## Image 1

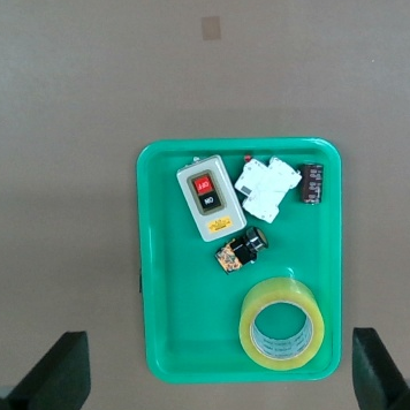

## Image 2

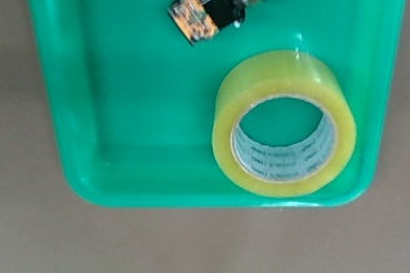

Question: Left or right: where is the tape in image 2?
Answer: Right.

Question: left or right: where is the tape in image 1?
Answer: Right.

